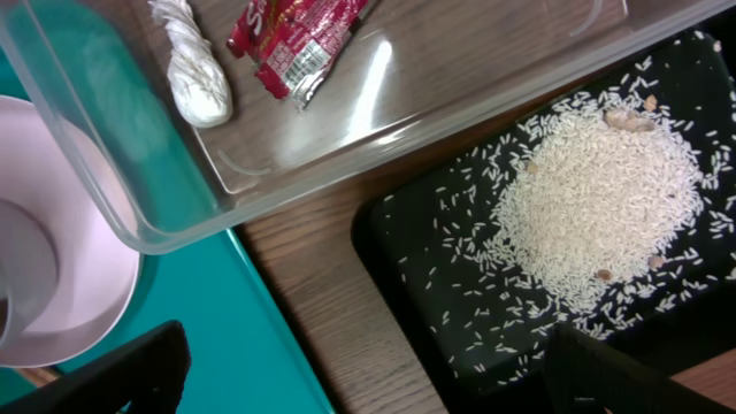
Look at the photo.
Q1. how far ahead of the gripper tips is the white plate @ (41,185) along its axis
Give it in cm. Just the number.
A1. 16.8

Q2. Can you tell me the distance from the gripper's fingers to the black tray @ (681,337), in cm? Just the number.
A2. 27.0

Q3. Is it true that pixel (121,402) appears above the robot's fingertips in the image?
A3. no

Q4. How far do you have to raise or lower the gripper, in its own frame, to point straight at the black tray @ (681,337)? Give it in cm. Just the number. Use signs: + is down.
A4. 11.4

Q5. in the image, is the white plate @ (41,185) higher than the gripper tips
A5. yes

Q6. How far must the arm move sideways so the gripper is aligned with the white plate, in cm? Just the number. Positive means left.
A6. 22.8

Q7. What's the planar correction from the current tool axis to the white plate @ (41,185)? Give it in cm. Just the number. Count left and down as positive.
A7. (22.8, 2.4)

